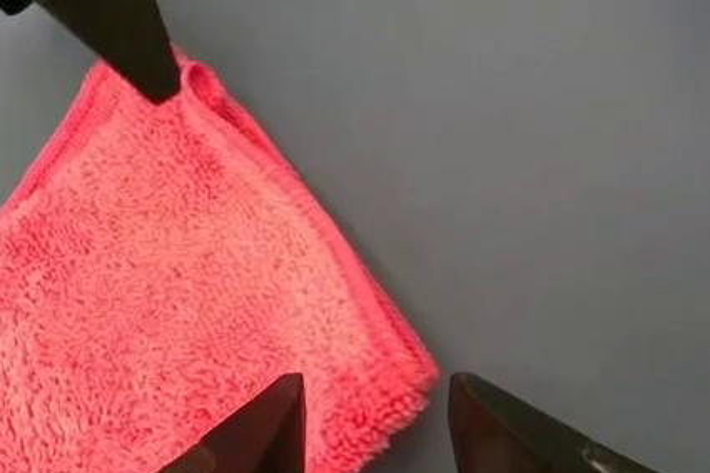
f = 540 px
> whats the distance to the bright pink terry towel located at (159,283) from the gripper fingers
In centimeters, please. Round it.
Roughly 9cm.
